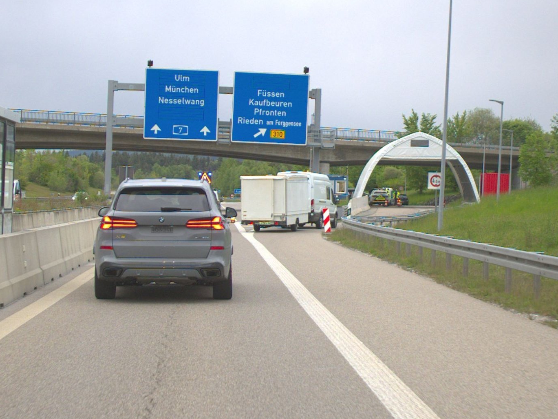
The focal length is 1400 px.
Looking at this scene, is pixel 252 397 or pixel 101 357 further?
pixel 101 357

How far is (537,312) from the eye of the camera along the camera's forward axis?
1907 centimetres

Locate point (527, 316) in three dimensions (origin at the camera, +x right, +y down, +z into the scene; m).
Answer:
(3.25, 1.39, 18.37)

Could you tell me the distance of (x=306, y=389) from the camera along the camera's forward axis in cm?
1101

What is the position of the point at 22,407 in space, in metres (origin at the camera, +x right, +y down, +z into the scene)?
(-1.84, 1.41, 9.98)

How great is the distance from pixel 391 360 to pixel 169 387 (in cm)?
272

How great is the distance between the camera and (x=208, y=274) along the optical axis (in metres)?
18.9

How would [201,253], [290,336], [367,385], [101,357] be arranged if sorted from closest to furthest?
[367,385]
[101,357]
[290,336]
[201,253]

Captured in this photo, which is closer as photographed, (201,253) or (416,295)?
(201,253)

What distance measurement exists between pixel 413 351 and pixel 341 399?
11.2 ft

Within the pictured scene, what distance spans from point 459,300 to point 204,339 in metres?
6.78

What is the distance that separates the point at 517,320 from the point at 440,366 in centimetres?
506

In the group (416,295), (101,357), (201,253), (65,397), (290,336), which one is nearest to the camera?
(65,397)

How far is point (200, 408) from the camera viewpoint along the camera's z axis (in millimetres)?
9941

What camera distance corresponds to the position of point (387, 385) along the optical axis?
11.3m

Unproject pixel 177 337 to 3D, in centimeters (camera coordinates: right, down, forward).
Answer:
(-109, 135, 1488)

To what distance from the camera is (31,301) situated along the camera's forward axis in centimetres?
1958

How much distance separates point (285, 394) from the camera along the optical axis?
10671 mm

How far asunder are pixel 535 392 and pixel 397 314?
719 cm

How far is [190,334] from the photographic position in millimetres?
15249

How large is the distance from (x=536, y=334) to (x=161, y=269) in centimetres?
545

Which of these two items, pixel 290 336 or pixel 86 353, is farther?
pixel 290 336

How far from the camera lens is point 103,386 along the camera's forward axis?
10990 millimetres
